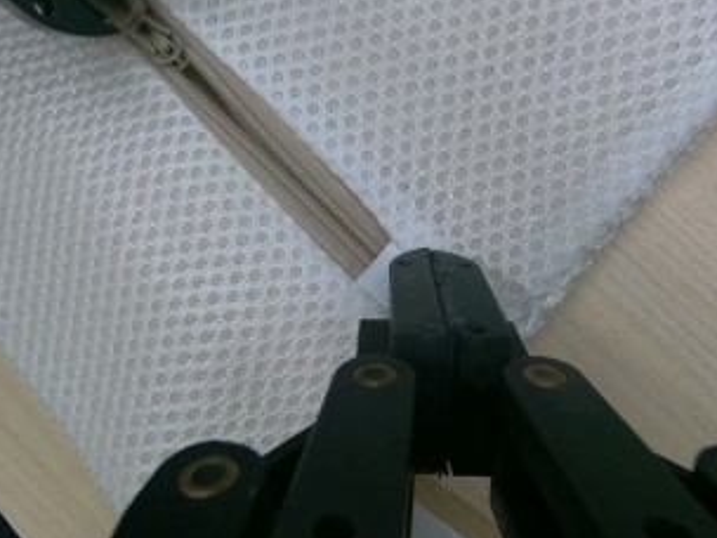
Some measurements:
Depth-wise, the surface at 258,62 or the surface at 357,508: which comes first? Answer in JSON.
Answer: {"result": "surface at 357,508"}
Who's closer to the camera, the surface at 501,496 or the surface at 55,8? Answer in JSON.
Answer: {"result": "surface at 501,496"}
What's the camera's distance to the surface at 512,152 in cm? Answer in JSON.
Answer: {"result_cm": 10.6}
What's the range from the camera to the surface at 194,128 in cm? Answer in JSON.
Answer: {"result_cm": 12.2}
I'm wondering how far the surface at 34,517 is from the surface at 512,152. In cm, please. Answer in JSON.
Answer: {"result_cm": 14.0}
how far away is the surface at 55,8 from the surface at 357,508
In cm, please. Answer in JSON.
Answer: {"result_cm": 11.8}
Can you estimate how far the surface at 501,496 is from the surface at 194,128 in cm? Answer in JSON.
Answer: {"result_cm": 10.1}
